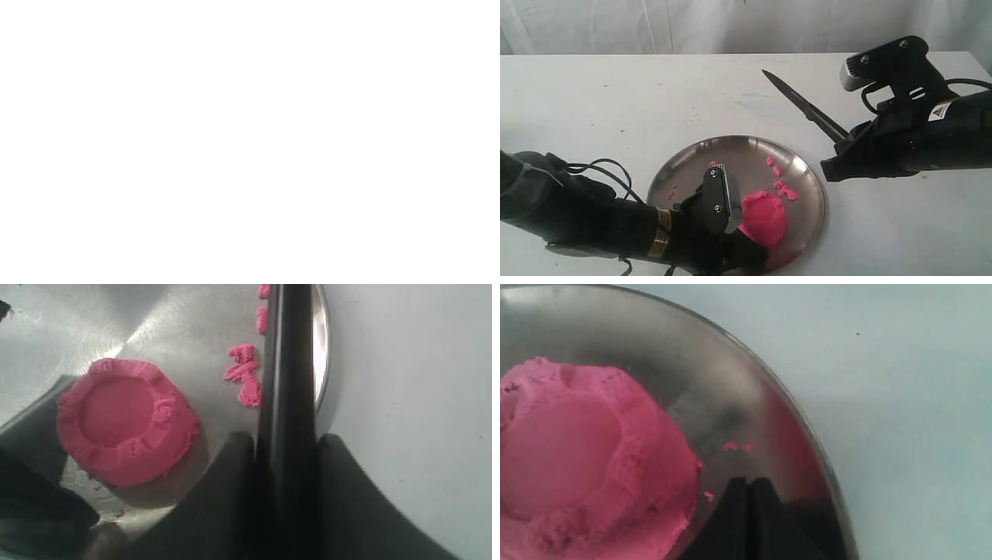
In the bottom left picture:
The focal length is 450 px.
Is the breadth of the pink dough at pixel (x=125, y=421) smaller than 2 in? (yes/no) No.
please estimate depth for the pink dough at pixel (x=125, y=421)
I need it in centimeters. Around 24.6 cm.
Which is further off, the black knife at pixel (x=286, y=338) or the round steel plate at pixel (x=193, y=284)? The round steel plate is more distant.
